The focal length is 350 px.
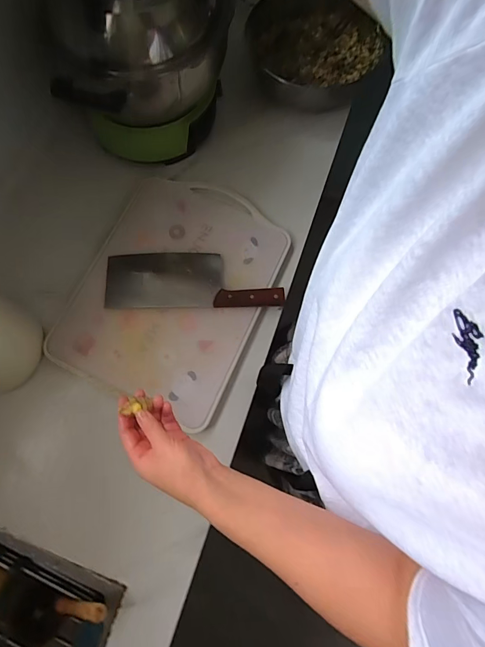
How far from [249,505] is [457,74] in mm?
363

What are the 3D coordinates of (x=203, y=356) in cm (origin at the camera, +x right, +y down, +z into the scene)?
(-7.7, 5.4, 59.8)

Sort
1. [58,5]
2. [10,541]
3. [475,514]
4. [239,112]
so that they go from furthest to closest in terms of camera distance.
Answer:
[239,112] > [10,541] > [58,5] > [475,514]

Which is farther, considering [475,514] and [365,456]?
[365,456]

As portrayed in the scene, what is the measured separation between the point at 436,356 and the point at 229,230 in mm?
500

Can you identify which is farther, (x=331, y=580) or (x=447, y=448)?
(x=331, y=580)

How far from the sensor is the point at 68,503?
0.559 metres

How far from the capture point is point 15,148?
689mm

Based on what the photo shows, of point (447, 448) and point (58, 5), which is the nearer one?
point (447, 448)

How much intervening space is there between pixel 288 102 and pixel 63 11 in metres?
0.494

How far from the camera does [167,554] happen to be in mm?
537

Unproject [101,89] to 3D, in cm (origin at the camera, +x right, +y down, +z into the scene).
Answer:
(-20.9, -34.2, 46.1)

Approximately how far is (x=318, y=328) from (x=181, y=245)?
1.311 feet

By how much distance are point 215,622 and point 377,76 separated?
2.185 meters

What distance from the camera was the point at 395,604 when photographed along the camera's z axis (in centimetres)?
33.8

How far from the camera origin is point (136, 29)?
45.6 centimetres

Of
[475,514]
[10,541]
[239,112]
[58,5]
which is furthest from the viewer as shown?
[239,112]

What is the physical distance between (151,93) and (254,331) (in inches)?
16.60

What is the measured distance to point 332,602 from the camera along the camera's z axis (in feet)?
1.120

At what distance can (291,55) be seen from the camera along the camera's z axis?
2.433 feet

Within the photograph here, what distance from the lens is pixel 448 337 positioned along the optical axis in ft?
0.729

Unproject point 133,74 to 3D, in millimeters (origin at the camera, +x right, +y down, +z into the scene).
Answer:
(-166, -368, 473)

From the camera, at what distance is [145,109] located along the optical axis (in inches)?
21.75
